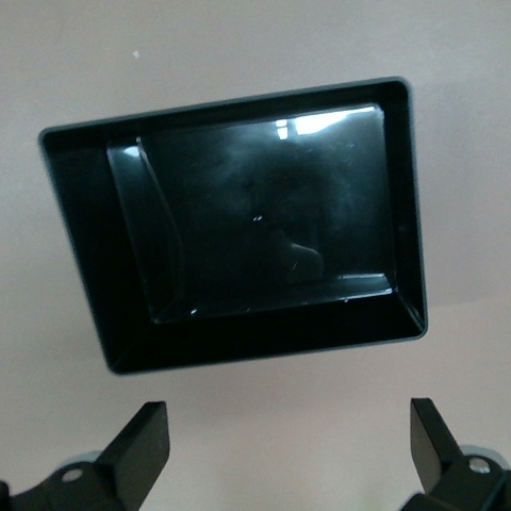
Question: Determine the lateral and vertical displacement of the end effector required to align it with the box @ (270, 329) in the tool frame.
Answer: 3.8 centimeters left; 5.7 centimeters down

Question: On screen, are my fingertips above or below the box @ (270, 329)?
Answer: Below

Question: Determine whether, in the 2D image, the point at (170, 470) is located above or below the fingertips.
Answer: Below

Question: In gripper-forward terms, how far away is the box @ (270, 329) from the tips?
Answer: Approx. 29.7 centimeters

